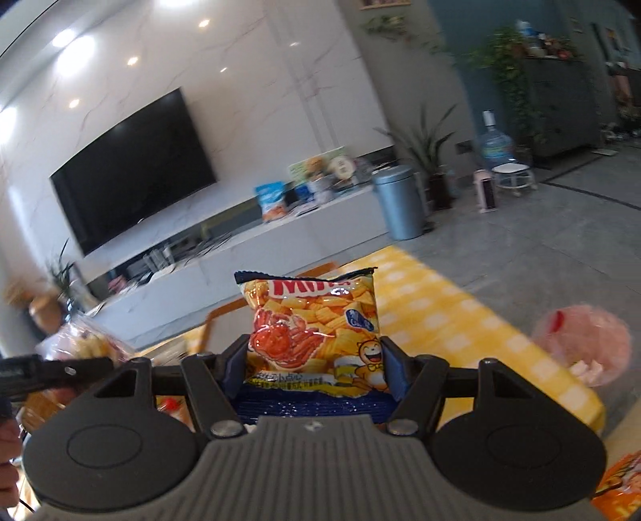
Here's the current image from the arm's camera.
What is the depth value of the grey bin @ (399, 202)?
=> 161.2 cm.
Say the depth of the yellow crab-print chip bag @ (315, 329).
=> 12.3 cm.
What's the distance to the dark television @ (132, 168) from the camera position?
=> 164.3 cm.
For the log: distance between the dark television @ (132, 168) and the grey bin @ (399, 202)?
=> 169.3 cm.
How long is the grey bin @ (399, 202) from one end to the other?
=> 42.3 cm.
